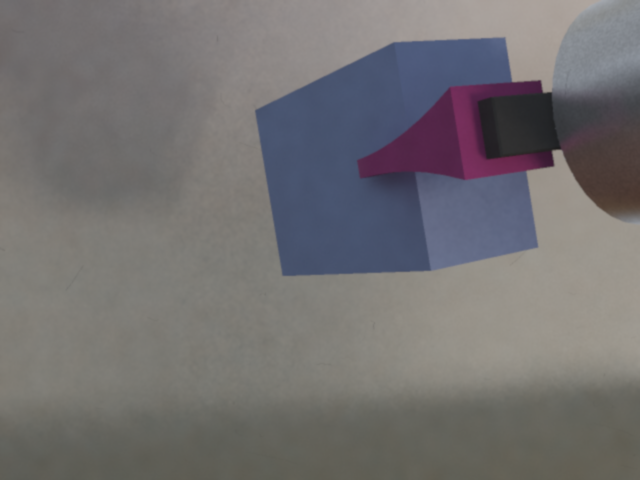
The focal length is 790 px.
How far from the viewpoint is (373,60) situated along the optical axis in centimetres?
27.6

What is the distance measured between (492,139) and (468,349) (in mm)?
467

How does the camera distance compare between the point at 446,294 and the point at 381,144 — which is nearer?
the point at 381,144

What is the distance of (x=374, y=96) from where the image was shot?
278mm

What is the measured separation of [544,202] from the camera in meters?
0.55

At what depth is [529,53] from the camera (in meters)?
0.48

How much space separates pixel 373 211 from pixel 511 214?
0.05 m

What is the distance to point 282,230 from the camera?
35.8 centimetres

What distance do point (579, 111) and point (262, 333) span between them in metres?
0.43

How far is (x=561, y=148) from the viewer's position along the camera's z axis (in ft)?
0.67

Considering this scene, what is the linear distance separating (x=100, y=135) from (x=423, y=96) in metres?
0.27

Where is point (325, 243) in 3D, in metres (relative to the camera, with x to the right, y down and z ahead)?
(0.002, 0.001, 0.326)

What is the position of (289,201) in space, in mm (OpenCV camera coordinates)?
(-13, -17, 348)

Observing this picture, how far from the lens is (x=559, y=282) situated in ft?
1.99

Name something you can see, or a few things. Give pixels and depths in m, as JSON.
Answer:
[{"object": "block", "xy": [393, 205], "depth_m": 0.279}]

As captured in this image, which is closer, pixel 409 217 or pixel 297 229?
pixel 409 217

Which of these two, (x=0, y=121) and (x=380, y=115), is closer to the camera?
(x=380, y=115)

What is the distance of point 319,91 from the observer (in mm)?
311
